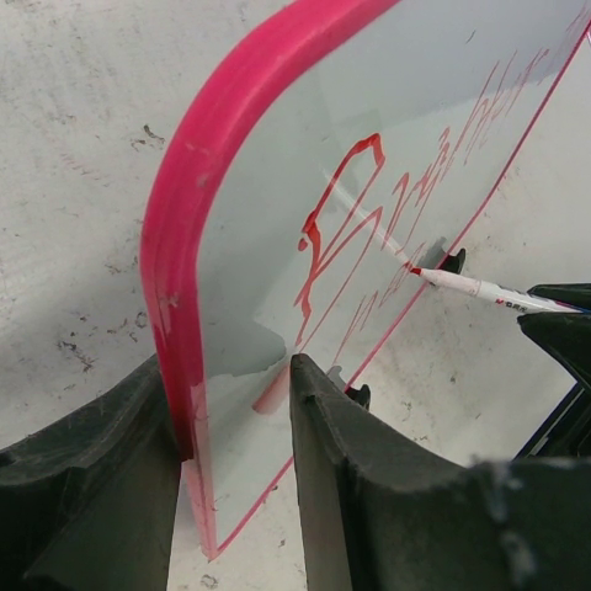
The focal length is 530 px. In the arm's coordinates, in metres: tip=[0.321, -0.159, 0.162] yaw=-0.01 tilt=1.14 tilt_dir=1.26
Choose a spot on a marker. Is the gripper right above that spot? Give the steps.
Marker: pixel (530, 304)
Where the gripper would land: (89, 373)
Error right in the image ≈ 0.168 m
Error up in the image ≈ 0.033 m
Image right, in the arm's axes = (cos(yaw), sin(yaw)) = (cos(-0.01), sin(-0.01)) = (1.000, -0.010)
Image up, in the arm's axes = (-sin(yaw), cos(yaw)) = (0.010, 1.000)
Move = error right × image right + error up × image up = 0.168 × (1.000, -0.010) + 0.033 × (0.010, 1.000) = (0.168, 0.031) m
New position = tip + move = (0.321, -0.159) + (0.168, 0.031) = (0.489, -0.128) m
Length of the move = √(0.168² + 0.031²) = 0.171 m
Lined up (within 0.02 m)? 0.171 ≥ 0.02, so no
